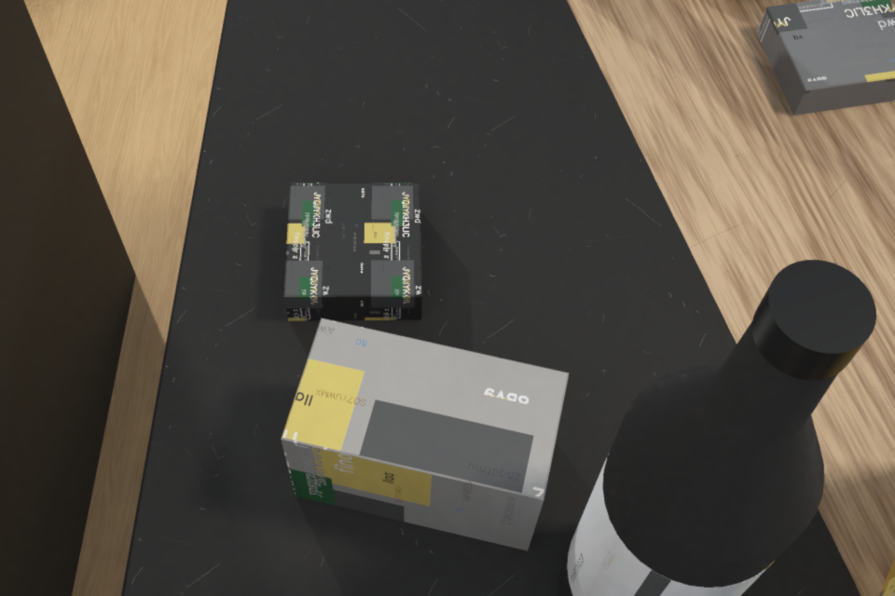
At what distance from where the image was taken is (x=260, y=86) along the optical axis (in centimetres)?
72.9

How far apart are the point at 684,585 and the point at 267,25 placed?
0.490 meters

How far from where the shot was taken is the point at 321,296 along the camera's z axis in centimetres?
62.0

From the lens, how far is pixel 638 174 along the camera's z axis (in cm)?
70.3

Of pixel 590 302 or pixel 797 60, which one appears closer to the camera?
pixel 590 302

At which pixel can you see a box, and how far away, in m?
(353, 251), 0.634 m

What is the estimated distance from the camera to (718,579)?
41.4cm

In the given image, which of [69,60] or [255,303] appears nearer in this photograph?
[255,303]

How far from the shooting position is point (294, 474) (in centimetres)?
56.2

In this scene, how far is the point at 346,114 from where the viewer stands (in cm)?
72.0

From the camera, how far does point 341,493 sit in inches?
22.43

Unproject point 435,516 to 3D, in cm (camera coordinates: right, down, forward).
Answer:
(-0.6, 11.1, 56.7)

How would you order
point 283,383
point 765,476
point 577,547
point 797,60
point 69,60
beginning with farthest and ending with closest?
point 69,60 → point 797,60 → point 283,383 → point 577,547 → point 765,476

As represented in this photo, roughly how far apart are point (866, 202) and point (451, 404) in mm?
326

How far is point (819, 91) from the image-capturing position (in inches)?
28.05

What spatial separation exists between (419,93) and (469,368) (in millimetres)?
252

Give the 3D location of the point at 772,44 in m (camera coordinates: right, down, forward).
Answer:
(0.216, -0.169, 0.744)

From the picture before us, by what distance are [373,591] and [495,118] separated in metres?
0.314
